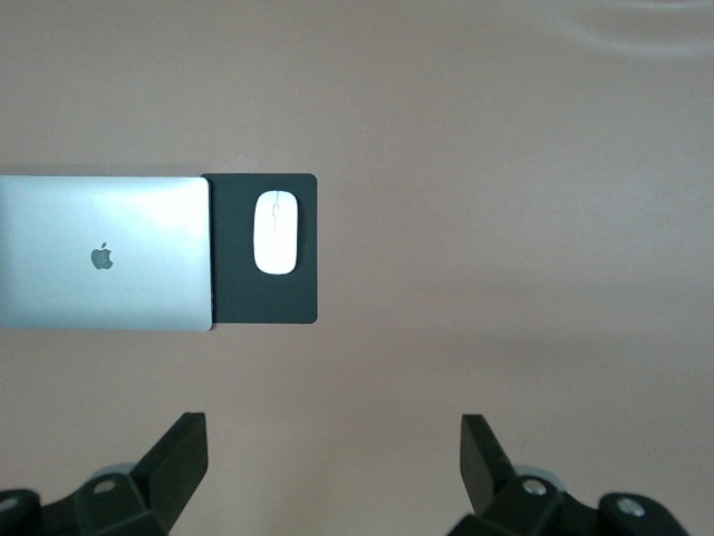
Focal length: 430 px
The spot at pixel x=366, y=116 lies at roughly 0.58m from the camera.
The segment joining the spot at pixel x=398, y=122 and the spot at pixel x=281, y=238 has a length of 0.22m.
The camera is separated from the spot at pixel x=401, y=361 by 0.62m.
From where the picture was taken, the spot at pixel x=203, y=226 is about 0.59m away.
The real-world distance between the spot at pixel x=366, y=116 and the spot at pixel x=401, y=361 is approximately 0.34m.
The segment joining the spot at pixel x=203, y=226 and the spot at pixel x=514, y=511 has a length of 0.56m.
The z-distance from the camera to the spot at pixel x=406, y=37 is 0.57m.
